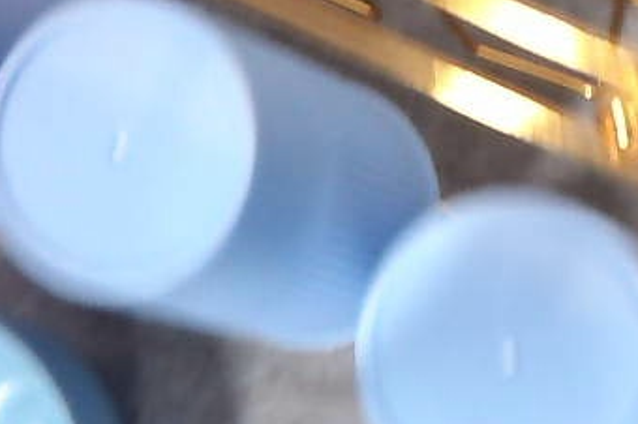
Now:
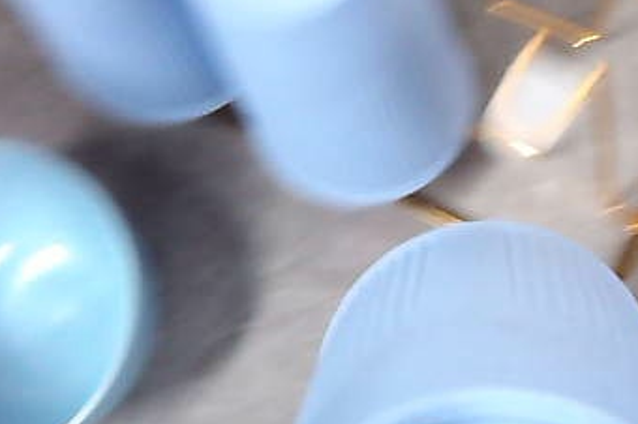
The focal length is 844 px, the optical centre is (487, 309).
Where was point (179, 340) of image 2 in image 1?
out of view
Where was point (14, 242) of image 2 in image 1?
out of view
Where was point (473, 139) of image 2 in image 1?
hidden
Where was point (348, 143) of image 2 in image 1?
[280, 326]
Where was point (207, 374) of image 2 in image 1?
out of view
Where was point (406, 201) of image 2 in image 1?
hidden
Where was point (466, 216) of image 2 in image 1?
hidden
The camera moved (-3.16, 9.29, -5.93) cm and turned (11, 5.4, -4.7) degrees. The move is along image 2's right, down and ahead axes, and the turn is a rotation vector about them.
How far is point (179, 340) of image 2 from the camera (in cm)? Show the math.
In image 1: out of view, so can't triangulate
Estimated depth ≈ 35.2 cm
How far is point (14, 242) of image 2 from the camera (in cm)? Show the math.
In image 1: out of view, so can't triangulate
Estimated depth ≈ 34.1 cm
